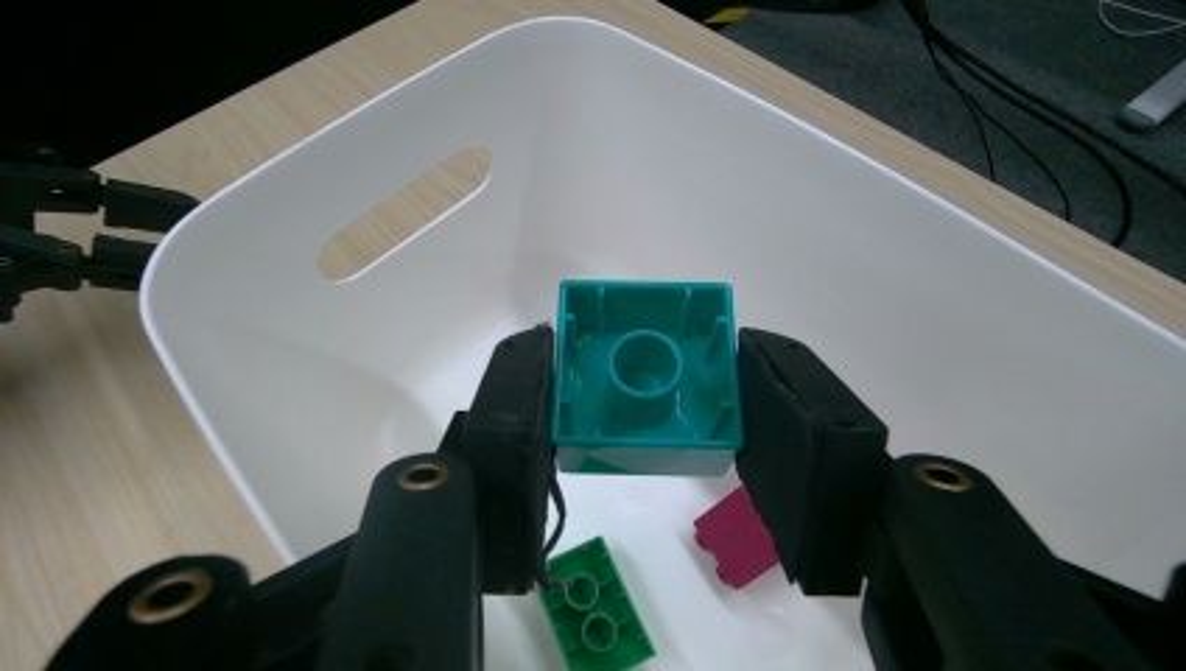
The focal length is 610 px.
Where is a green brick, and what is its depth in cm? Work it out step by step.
Position in the image: (599, 630)
Edges: (555, 629), (629, 595)
Apparent size = √((629 − 555)² + (629 − 595)²) = 81 px
Actual size ≈ 3.0 cm
Depth = focal length × actual size ÷ apparent size = 610 × 3.0 ÷ 81 = 22.6 cm
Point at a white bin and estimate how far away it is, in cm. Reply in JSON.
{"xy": [661, 180], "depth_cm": 25.1}
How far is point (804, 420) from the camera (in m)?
0.076
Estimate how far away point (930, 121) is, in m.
1.296
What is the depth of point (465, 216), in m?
0.266
